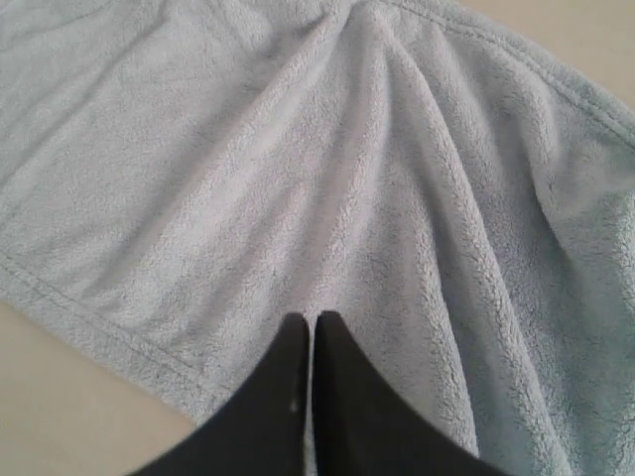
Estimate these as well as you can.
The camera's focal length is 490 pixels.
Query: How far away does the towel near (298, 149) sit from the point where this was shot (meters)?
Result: approximately 0.347 meters
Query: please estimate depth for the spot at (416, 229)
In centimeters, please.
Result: approximately 31.5 centimeters
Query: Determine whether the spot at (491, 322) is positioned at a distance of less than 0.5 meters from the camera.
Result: yep
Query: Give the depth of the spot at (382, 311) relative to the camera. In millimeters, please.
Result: approximately 296 millimeters
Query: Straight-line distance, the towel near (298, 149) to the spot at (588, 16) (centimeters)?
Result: approximately 24.4 centimeters
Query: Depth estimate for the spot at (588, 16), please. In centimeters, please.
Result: approximately 37.4 centimeters
